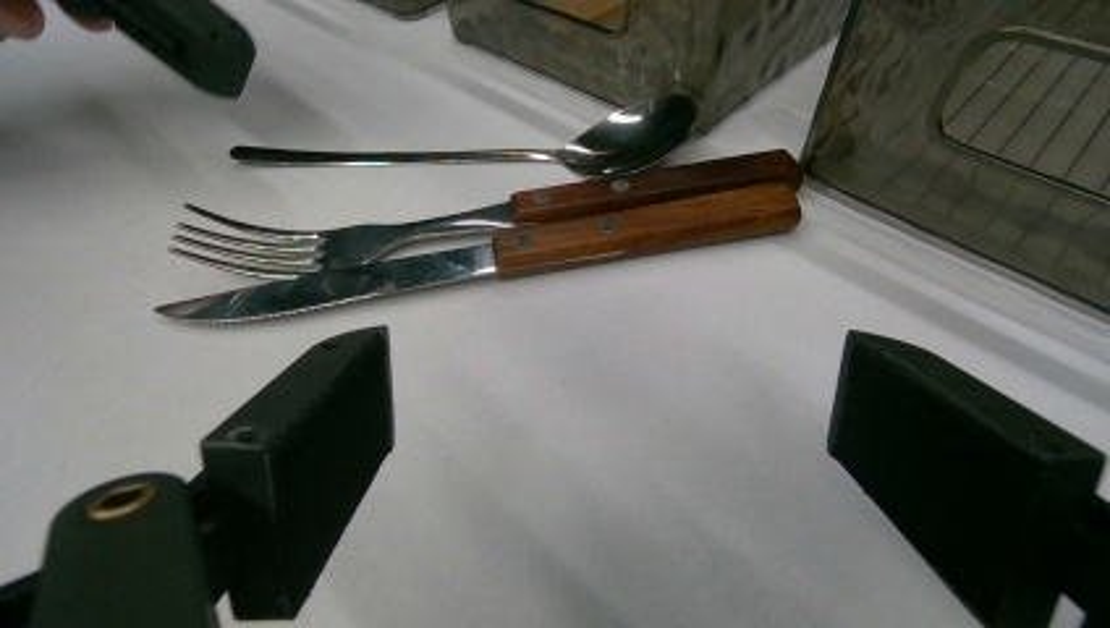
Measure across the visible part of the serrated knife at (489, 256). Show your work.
Actual size ≈ 20.1 cm
Edges: (161, 313), (796, 204)
Size in pixels = sqrt((796 - 161)^2 + (313 - 204)^2) = 644 px
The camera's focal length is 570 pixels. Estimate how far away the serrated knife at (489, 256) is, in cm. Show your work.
Distance = focal length * actual size / size in pixels = 570 * 20.1 / 644 = 17.8 cm
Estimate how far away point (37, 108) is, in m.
0.27
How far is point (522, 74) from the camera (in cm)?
25.4
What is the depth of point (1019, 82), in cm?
22.0
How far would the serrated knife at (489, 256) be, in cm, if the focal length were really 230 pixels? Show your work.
Distance = focal length * actual size / size in pixels = 230 * 20.1 / 644 = 7.2 cm
